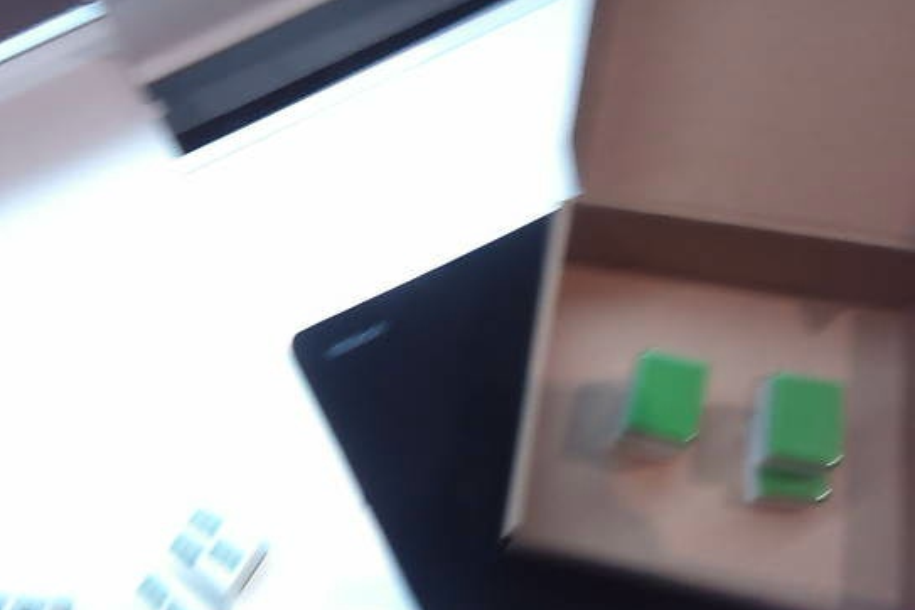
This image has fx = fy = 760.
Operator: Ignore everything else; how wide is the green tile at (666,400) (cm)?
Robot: 3.4
